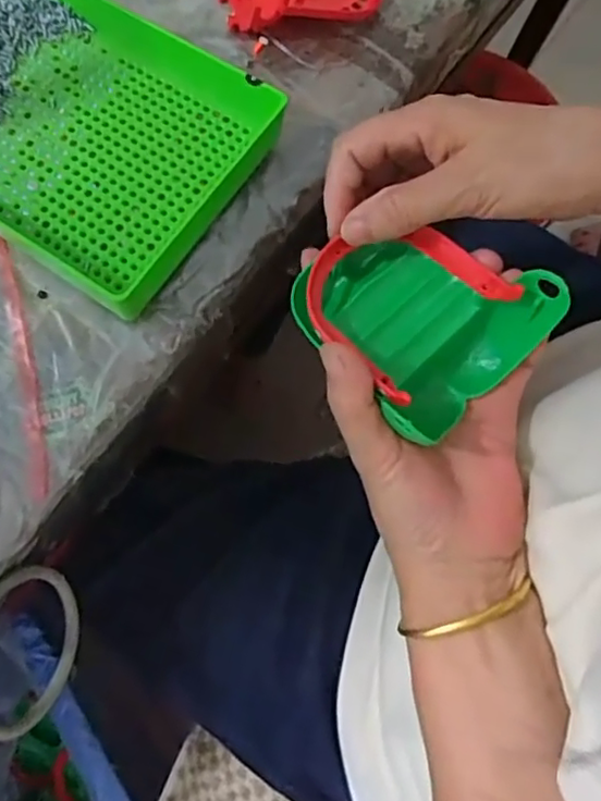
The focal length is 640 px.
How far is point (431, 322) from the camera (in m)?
0.265
